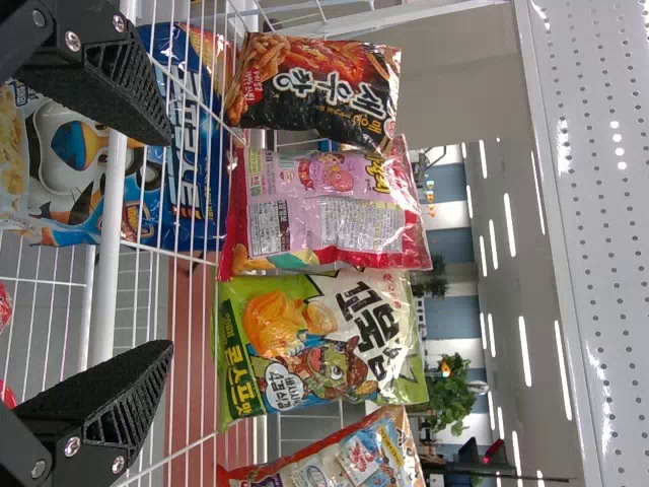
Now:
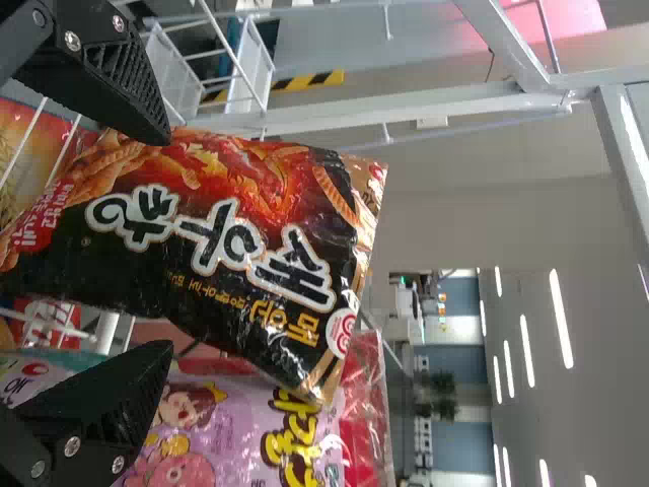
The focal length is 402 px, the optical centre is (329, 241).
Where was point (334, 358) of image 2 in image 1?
[388, 139]
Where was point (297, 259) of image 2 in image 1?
[368, 97]
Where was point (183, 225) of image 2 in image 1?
[318, 84]
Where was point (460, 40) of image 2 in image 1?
out of view
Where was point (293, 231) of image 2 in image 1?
[363, 85]
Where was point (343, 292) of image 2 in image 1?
[388, 111]
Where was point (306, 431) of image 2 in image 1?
[380, 166]
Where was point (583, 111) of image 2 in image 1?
out of view
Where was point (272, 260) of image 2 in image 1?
[358, 97]
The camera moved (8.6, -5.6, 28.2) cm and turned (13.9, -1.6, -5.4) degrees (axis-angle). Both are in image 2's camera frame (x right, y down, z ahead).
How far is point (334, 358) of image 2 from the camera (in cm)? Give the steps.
Same point in image 1: (388, 139)
Lens distortion: small
Corrected for the turn = (388, 139) rotated by (-13.9, 1.6, 5.4) degrees = (402, 245)
Disparity in y = 245 - 358 = -113 px
Pixels from centre = 245 - 241 = 4 px
Depth = (focal length · move down - pixels from centre · move ahead) / disparity = (402 · (-5.6) - 4 · 28.2) / (-113) = (-2251.2 - 112.8) / (-113) = -2364 / (-113) = 20.9 cm
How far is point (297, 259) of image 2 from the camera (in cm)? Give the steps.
Same point in image 1: (368, 97)
Lens distortion: small
Corrected for the turn = (368, 97) rotated by (-13.9, 1.6, 5.4) degrees = (385, 204)
Disparity in x = 385 - 297 = 88 px
Pixels from centre = 385 - 329 = 56 px
Depth = (focal length · move right - pixels from centre · move ahead) / disparity = (402 · 8.6 - 56 · 28.2) / 88 = (3457.2 - 1579.2) / 88 = 1878 / 88 = 21.3 cm
